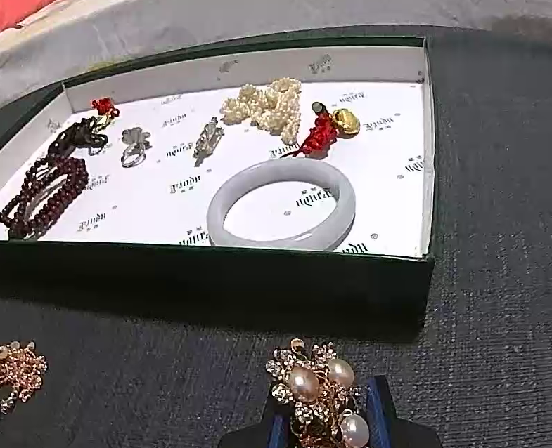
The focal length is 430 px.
<question>Measure how far the rose-gold pearl brooch at (324, 414) and point (287, 219) are from each other. (in centimeters)</question>
<answer>10.8</answer>
<question>Measure how far point (507, 75) and the green box at (183, 274) are from each other. (in centimeters)</question>
<answer>30.2</answer>
<question>Measure how far point (427, 192) and point (84, 68) are from each other. (in centimeters)</question>
<answer>56.5</answer>
<question>Measure how far point (335, 43) and point (358, 7) are from each other. (in centimeters)</question>
<answer>19.5</answer>
<question>between the green box at (183, 274) and the rose-gold pearl brooch at (324, 414) which is further from camera</question>
<answer>green box</answer>
<question>In this picture, how far from the camera is point (84, 68)? (in centimeters)</question>
<answer>56.6</answer>
<question>Less than 30cm from the camera: is that where point (427, 192) is? (yes/no)</question>
<answer>yes</answer>
